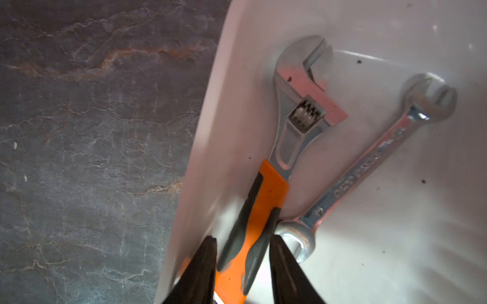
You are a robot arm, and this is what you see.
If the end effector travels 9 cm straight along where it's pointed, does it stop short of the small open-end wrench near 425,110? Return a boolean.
false

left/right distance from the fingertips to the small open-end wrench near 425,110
Centering the tool tip on the small open-end wrench near 425,110 calls for a sideways translation of 11.6 cm right.

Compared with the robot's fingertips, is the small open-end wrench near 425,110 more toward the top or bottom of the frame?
The small open-end wrench near 425,110 is closer to the top edge than the robot's fingertips.

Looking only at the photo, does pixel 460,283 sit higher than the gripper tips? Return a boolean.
False.

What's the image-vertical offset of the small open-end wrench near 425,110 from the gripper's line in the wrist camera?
To line the gripper up with the small open-end wrench near 425,110 in its own frame, it must move 6.1 cm up.

